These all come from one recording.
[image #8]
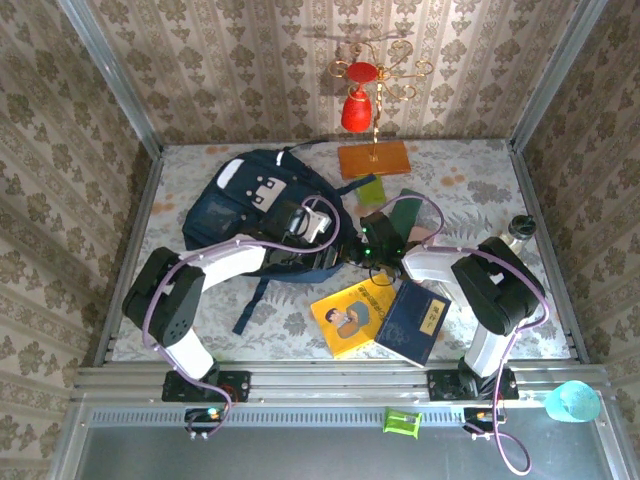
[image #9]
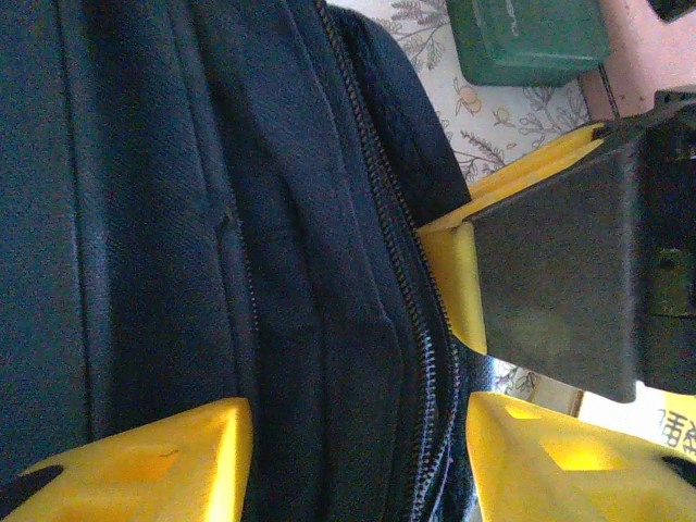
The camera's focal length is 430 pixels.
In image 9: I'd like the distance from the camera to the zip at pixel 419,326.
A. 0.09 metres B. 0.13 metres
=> A
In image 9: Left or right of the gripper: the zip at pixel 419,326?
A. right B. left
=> A
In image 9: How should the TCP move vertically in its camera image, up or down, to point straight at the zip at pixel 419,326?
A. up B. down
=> A
